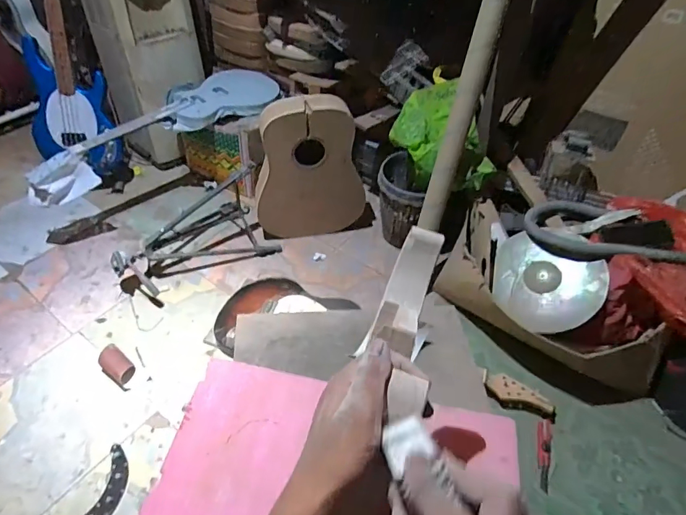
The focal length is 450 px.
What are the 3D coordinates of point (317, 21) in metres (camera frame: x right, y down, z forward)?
(-0.094, -0.831, 1.567)

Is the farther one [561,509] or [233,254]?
[233,254]

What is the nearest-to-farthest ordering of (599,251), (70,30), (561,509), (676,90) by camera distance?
(561,509) → (599,251) → (676,90) → (70,30)

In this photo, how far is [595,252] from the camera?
1.197m

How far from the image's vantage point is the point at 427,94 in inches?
54.58

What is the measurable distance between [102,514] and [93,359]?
414mm

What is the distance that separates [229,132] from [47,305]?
0.851 m

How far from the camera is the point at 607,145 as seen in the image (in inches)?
58.62

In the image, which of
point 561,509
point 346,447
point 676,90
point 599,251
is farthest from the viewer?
point 676,90

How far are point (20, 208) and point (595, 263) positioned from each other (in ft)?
6.332

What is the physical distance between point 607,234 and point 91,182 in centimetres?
159.1

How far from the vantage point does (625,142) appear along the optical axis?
1440 mm

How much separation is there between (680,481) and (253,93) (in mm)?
1693

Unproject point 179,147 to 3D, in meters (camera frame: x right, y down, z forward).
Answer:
(-0.691, -0.462, 1.822)

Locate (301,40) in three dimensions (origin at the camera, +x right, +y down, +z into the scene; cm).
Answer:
(-15.8, -79.9, 163.5)

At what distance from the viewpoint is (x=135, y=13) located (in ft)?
4.925

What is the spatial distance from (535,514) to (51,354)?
1.340 m

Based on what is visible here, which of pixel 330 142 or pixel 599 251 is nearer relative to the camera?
pixel 599 251

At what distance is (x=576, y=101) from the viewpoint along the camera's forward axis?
1518 millimetres

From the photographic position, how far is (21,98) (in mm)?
1959

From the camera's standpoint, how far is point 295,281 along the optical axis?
1.468 meters

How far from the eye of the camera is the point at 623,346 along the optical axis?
1209 millimetres
